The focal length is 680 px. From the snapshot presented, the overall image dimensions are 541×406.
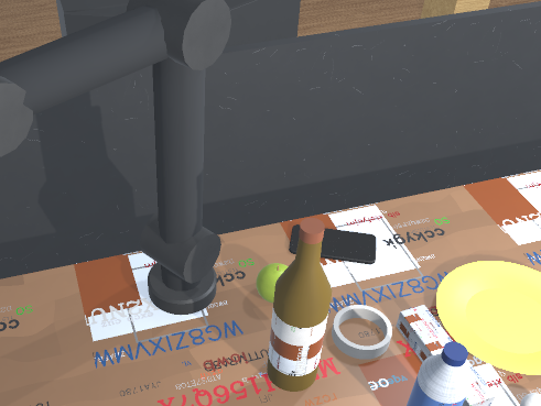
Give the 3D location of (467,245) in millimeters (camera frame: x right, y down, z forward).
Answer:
(356, 79, 1275)

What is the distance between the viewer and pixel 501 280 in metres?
1.20

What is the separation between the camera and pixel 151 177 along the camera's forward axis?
135.9 centimetres

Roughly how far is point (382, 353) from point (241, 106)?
21.50 inches

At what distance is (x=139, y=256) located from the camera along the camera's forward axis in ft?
3.94

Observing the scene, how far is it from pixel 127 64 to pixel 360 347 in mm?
553

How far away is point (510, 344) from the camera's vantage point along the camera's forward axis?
1100mm

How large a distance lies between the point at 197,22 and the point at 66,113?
1.615ft

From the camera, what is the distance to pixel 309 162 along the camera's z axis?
1486 millimetres

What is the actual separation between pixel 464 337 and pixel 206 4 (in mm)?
651

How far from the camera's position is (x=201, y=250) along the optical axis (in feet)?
3.41

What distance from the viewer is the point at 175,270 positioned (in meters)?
1.04

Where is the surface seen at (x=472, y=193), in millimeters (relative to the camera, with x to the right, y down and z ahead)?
(396, -18, 1393)

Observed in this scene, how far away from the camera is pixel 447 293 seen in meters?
1.16

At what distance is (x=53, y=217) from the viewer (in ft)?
4.37

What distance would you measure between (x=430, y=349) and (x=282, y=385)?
0.23 m

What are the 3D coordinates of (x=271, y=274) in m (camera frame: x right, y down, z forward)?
(0.002, 0.116, 1.104)
